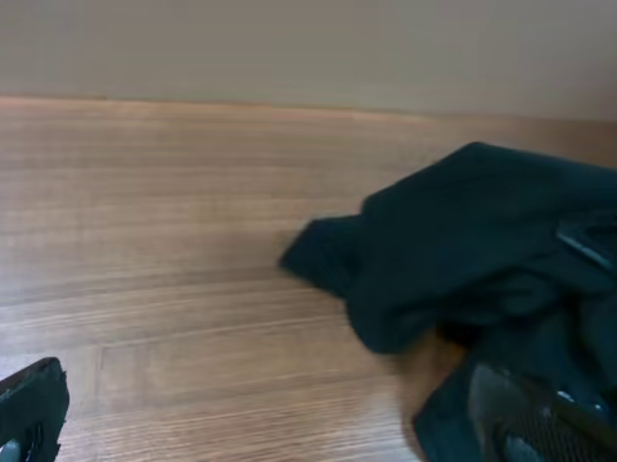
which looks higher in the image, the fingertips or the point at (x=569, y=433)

The fingertips

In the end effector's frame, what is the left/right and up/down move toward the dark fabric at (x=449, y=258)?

Right: 12.1 cm, down: 6.8 cm

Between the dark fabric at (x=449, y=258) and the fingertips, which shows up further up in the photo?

The dark fabric at (x=449, y=258)

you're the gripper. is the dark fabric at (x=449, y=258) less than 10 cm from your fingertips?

Nope

